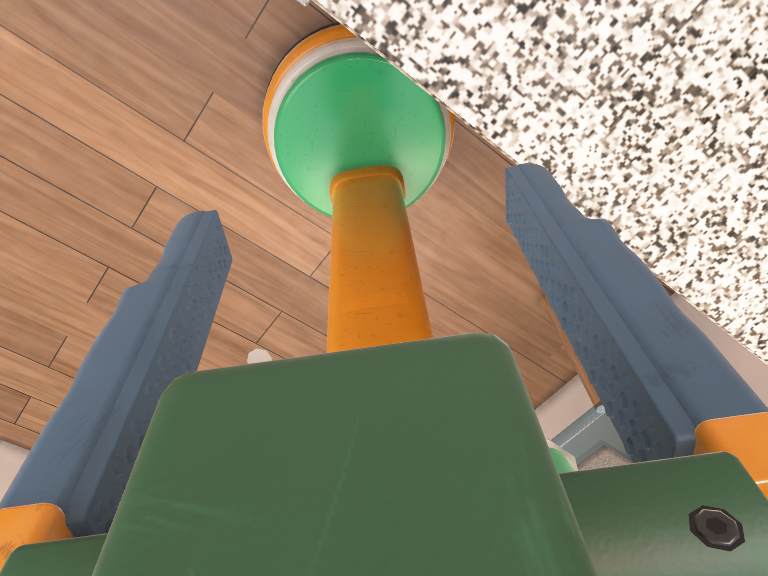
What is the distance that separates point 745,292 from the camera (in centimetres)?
56.3

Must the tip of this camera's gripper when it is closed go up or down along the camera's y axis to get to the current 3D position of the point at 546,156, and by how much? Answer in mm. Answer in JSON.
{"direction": "up", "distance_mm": 87}

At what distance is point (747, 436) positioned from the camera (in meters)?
0.074

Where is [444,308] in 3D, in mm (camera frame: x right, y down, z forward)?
(173, 59, 1661)

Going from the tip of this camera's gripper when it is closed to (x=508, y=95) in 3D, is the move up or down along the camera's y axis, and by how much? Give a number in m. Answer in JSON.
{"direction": "up", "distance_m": 0.127}

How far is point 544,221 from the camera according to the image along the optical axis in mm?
132

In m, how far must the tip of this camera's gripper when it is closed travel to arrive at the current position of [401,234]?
0.803

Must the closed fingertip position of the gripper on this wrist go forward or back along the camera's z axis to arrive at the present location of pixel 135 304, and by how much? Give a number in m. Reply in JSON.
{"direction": "back", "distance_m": 0.043}

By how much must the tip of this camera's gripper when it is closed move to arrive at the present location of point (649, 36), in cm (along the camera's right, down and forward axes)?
(20.2, -16.5, 26.2)

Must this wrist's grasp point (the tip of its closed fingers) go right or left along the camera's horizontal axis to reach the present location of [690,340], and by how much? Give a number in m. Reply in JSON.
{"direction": "right", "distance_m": 0.054}

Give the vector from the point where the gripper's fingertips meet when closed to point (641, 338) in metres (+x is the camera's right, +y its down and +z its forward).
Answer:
(0.047, 0.029, -0.073)

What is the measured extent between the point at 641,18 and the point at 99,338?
44.3cm

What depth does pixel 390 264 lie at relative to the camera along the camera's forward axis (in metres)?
0.881

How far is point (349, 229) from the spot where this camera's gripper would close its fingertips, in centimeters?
83.5

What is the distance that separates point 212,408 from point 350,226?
3.171 feet

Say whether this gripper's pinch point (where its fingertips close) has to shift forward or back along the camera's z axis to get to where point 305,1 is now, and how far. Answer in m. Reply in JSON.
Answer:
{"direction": "forward", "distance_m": 0.227}

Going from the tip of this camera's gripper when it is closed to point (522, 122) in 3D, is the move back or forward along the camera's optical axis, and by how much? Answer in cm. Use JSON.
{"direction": "forward", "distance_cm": 29.2}

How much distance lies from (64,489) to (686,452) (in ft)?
0.287

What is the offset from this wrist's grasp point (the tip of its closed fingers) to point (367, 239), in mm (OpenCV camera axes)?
(-22, -59, 788)

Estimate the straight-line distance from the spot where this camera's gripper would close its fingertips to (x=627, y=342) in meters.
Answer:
0.090
